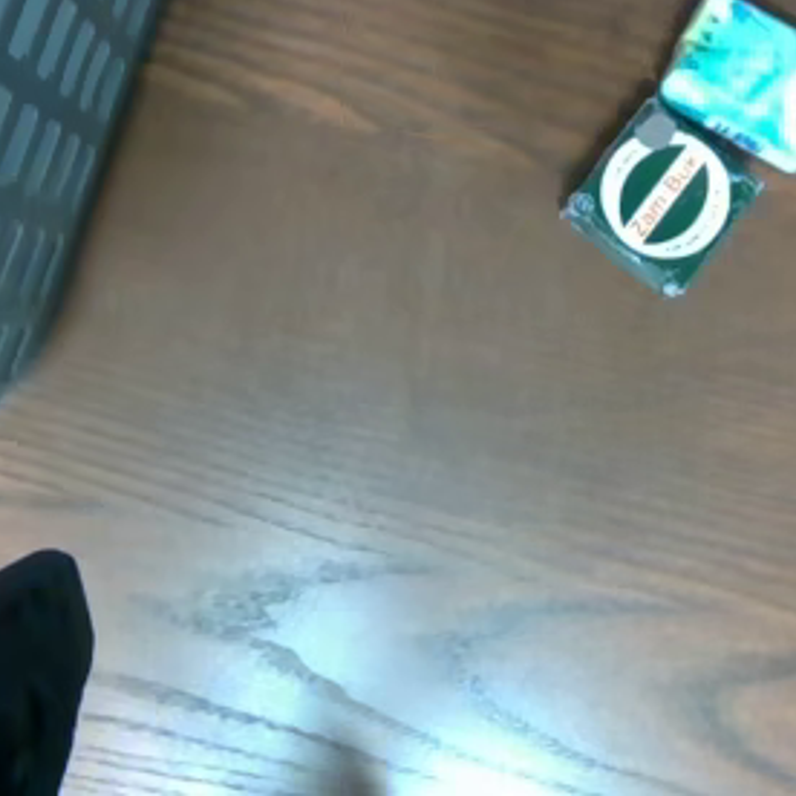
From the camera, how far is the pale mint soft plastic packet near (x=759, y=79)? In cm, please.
40.1 cm.
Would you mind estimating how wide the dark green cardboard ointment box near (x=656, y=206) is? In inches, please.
Around 2.4 in, I'd say.
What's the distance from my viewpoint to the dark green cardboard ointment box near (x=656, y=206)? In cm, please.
Looks like 40.0 cm.
